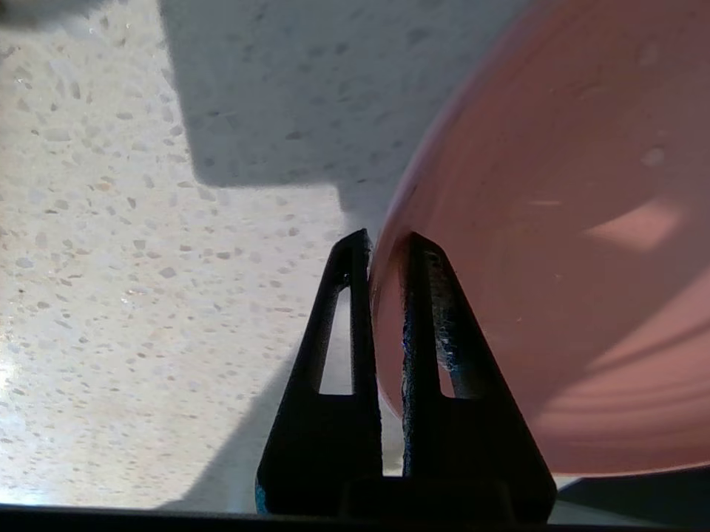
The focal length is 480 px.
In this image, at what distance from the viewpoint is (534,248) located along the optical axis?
0.150 m

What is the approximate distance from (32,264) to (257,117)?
0.087 metres

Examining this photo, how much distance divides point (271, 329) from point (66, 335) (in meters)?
0.072

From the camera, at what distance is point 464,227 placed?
14.2 cm

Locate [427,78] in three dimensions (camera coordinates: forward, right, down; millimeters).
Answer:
(118, 18, -45)

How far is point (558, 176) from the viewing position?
13.4cm

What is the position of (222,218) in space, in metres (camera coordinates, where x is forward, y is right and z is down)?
(0.139, -0.039, -0.014)

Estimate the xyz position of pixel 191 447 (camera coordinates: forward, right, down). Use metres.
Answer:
(0.219, -0.076, 0.084)

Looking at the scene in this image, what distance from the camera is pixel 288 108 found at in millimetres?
120

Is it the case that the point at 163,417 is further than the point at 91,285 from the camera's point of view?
Yes

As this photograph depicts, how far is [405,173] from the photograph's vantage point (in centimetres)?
13.3

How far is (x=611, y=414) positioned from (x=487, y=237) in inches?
4.00

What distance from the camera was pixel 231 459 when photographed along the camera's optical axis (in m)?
0.229

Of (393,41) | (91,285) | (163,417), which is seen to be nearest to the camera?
(393,41)

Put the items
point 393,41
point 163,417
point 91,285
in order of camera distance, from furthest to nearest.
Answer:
point 163,417, point 91,285, point 393,41

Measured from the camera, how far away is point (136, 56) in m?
0.108

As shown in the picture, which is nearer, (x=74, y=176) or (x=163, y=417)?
(x=74, y=176)

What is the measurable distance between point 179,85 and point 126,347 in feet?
0.333

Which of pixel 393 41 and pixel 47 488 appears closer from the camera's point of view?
pixel 393 41

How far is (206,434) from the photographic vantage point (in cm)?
21.2

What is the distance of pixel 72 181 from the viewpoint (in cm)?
12.7

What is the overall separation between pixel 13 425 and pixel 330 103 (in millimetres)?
193

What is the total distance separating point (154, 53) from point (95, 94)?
1.9 centimetres
